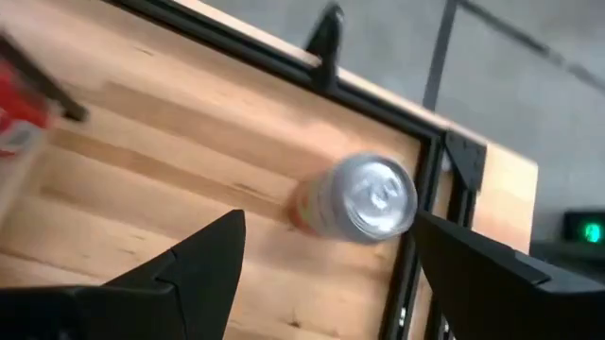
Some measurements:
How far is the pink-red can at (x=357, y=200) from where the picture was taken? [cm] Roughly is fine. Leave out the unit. 20
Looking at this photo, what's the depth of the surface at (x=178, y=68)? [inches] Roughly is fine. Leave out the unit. 12
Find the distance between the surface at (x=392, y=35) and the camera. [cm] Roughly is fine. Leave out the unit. 150
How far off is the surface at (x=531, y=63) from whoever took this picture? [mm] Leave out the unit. 1810
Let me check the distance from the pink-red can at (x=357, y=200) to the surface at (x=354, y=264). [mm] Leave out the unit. 144
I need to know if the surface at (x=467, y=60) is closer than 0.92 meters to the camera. no
